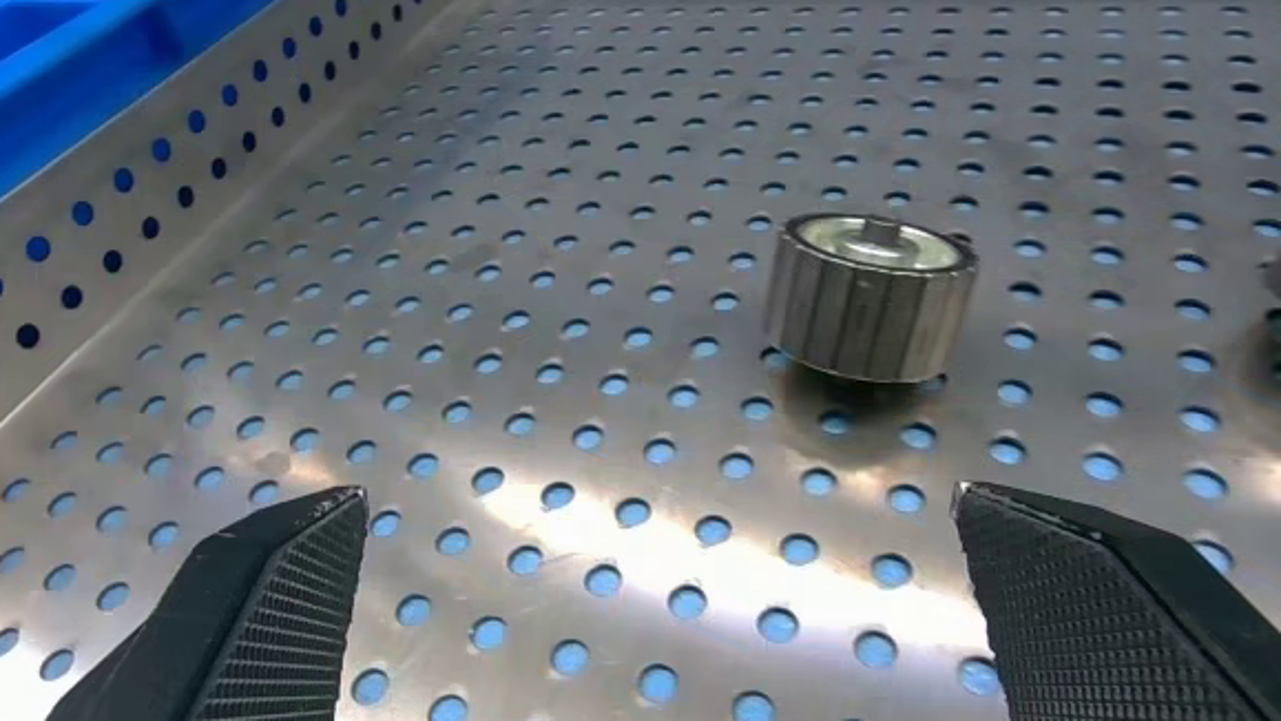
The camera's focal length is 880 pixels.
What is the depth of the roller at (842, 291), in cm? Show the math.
Real size ≈ 3.8 cm
Endpoints: (773, 271), (962, 326)
Apparent size = √((962 - 773)² + (326 - 271)²) = 197 px
Distance from the camera = focal length × real size / apparent size = 880 × 3.8 / 197 = 17.0 cm
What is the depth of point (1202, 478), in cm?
16.5
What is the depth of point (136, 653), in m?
0.065
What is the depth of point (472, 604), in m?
0.170
